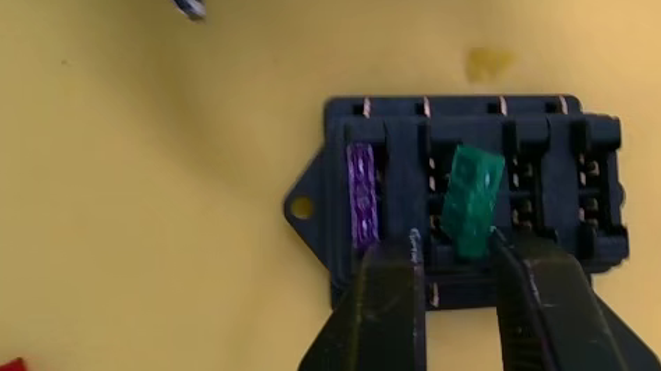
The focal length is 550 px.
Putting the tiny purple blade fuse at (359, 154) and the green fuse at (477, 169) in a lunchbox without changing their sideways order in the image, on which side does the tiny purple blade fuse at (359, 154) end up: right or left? left
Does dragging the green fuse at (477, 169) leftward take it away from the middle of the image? no
